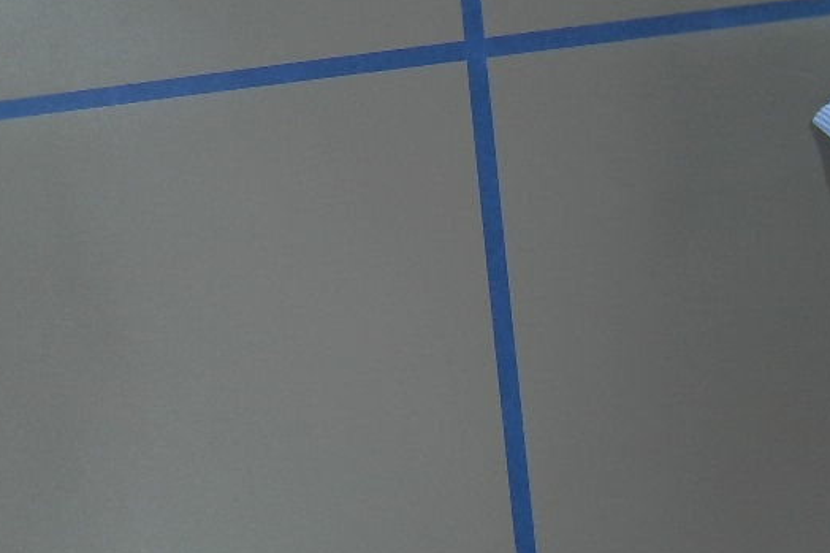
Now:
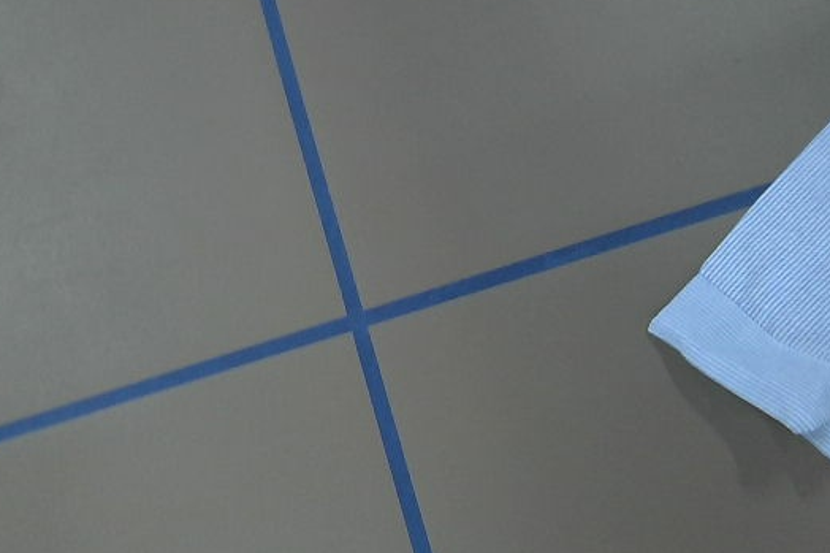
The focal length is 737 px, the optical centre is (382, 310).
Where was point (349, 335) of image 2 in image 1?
[462, 64]
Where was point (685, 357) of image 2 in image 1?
out of view
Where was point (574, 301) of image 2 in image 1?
[736, 71]
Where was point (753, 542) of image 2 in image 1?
out of view
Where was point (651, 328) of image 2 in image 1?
[818, 117]
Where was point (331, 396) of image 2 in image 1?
[429, 133]
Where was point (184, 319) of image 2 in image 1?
[267, 11]
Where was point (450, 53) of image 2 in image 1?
out of view
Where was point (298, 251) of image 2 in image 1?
out of view
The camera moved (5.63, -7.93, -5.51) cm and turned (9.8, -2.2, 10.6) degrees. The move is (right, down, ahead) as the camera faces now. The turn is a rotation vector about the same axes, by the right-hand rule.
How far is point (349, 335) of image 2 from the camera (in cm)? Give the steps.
Match in image 1: (462, 64)
Lens distortion: small
Without the rotation = (462, 64) rotated by (-9.8, 2.2, -10.6) degrees = (453, 184)
Shift in y = 184 - 335 = -151 px
Pixels from centre = 184 - 310 = -126 px
Depth = (focal length × move down - pixels from centre × move ahead) / shift = (737 × (-7.93) - (-126) × (-5.51)) / (-151) = (-5844.41 - 694.26) / (-151) = -6538.67 / (-151) = 43.3 cm
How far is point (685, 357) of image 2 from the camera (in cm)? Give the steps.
Match in image 1: out of view, so can't triangulate
Depth by eye ≈ 39.7 cm
